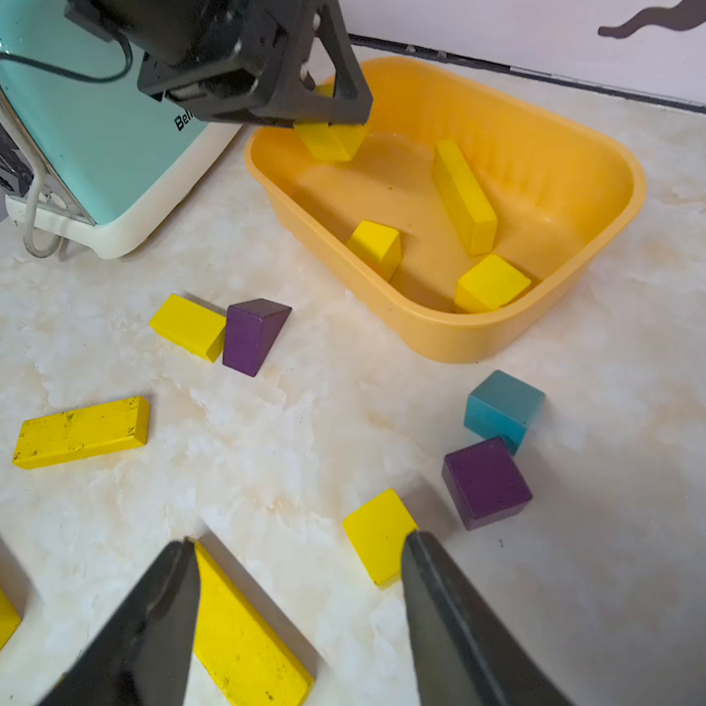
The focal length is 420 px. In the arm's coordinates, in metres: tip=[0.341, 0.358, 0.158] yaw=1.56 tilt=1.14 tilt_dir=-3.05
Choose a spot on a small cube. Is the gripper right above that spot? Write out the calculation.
Small cube: at (378, 536)
Spot straight below the gripper: (366, 625)
Gap right in the picture: about 0.012 m
Gap up in the picture: about 0.029 m
Picture right, in the arm's axes = (cos(yaw), sin(yaw)) = (cos(1.56), sin(1.56)) = (0.011, 1.000)
Picture up, in the arm's axes = (-sin(yaw), cos(yaw)) = (-1.000, 0.011)
Move = gap right * picture right + gap up * picture up = 0.012 * (0.011, 1.000) + 0.029 * (-1.000, 0.011) = (-0.029, 0.012) m
Goal = tip + move = (0.341, 0.358) + (-0.029, 0.012) = (0.312, 0.370) m
Distance to move = sqrt((-0.029)^2 + 0.012^2) = 0.031 m
Lined up (within 0.02 m)? 0.031 >= 0.02, so no
